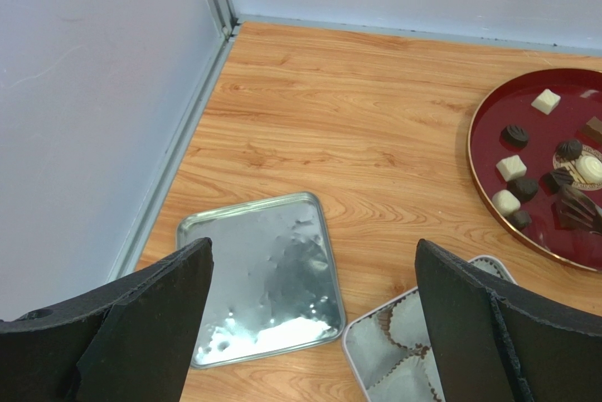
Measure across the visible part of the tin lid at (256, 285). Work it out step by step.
Real span ~ 18.9 cm
Edge pixels: (240, 204), (271, 355)
Span in pixels = sqrt((271 - 240)**2 + (355 - 204)**2) = 154 px
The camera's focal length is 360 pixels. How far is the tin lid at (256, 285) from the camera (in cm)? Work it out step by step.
Depth = focal length * real span / span in pixels = 360 * 18.9 / 154 = 44.2 cm
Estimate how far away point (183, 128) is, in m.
0.588
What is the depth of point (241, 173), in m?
0.502
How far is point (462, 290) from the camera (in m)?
0.101
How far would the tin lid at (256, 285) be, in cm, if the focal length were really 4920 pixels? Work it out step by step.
Depth = focal length * real span / span in pixels = 4920 * 18.9 / 154 = 603.8 cm
